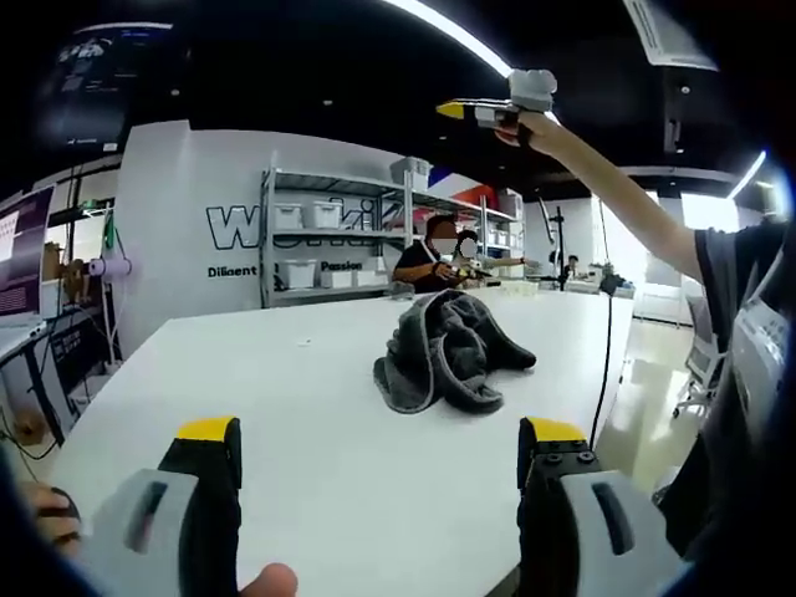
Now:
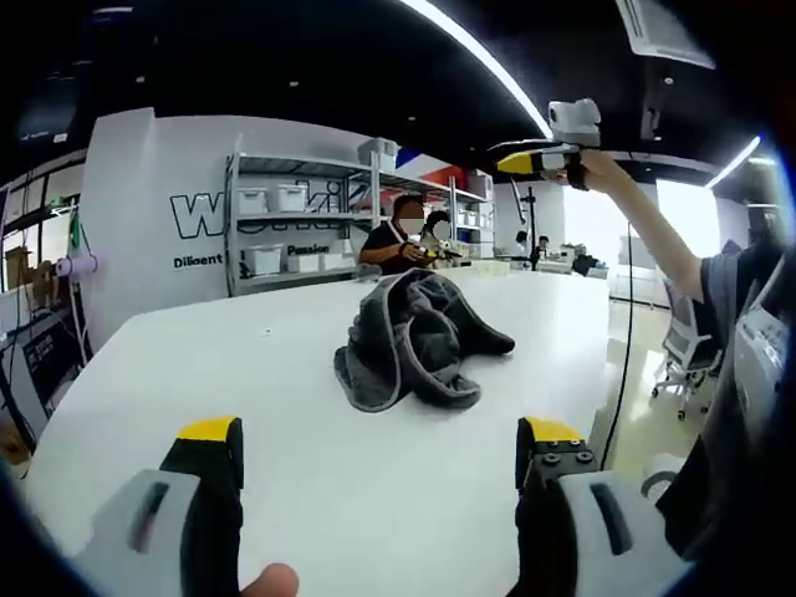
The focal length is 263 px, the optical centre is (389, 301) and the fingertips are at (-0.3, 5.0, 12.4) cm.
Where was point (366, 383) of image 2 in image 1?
[402, 389]
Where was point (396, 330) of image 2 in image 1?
[431, 343]
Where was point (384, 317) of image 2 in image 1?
[422, 332]
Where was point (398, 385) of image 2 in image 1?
[431, 391]
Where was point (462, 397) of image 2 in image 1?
[486, 403]
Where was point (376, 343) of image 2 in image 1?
[413, 355]
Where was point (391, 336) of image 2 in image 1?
[426, 349]
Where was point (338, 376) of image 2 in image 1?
[377, 382]
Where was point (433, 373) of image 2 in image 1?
[463, 381]
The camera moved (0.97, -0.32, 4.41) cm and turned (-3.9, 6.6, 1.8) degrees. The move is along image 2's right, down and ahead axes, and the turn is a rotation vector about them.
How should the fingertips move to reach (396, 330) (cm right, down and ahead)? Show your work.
Same point in image 1: (431, 343)
Lens distortion: small
Without the rotation = (431, 343) rotated by (3.9, -6.6, -1.8) degrees = (401, 324)
Disparity in y = 324 - 330 = -6 px, too small to triangulate
Depth by eye ≈ 34.5 cm
Right of the camera ≈ 0.8 cm
Down from the camera ≈ 3.7 cm
Offset = (right, down, depth) - fingertips = (0.8, 3.7, 34.5) - (-0.3, 5.0, 12.4) = (1.1, -1.3, 22.1) cm
Would the fingertips close on that exact spot? no
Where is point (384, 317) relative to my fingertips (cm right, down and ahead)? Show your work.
Same point in image 1: (422, 332)
Lens distortion: small
Without the rotation = (422, 332) rotated by (3.9, -6.6, -1.8) degrees = (392, 313)
Disparity in x = 392 - 384 = 8 px, too small to triangulate
Depth by eye ≈ 34.6 cm
Right of the camera = (x - centre x) * depth / focal length = (384 - 389) * 34.6 / 263 = -0.7 cm
Down from the camera = (y - centre y) * depth / focal length = (317 - 301) * 34.6 / 263 = 2.1 cm
Offset = (right, down, depth) - fingertips = (-0.7, 2.1, 34.6) - (-0.3, 5.0, 12.4) = (-0.4, -2.9, 22.2) cm
Would the fingertips close on that exact spot? no
